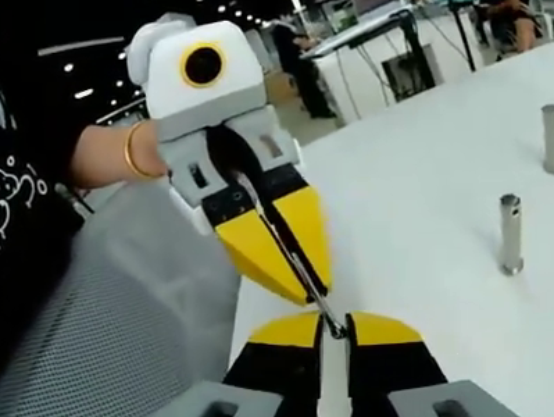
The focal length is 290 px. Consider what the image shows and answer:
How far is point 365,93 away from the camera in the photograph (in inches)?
74.68

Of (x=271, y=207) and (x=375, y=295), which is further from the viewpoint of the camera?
(x=375, y=295)

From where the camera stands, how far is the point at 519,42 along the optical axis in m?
1.265

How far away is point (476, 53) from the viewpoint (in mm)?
1518

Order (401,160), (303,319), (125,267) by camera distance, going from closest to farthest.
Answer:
(303,319) → (125,267) → (401,160)

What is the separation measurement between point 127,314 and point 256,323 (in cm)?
12.4

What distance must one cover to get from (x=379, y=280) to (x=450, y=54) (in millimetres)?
2122

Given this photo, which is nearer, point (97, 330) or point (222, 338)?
point (97, 330)

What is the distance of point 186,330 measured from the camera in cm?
27.3

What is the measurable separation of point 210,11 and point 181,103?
551.8cm

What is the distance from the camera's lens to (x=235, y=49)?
154 millimetres

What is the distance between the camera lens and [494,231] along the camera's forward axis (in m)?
0.186

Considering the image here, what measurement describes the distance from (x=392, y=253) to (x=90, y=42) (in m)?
4.859

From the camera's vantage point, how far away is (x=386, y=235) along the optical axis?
0.845 ft

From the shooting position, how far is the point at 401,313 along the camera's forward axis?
185 mm

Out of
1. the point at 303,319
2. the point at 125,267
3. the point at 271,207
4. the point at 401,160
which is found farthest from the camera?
the point at 401,160

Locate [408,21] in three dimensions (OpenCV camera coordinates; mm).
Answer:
(360, -529, 649)

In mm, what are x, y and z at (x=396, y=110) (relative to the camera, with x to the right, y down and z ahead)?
(221, -183, 496)

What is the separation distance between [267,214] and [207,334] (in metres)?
0.207

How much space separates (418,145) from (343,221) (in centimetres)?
15.8

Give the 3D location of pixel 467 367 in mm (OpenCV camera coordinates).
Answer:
(105, 97, 126)

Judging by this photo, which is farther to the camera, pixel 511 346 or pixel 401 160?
pixel 401 160

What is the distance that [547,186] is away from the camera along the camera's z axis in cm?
17.7
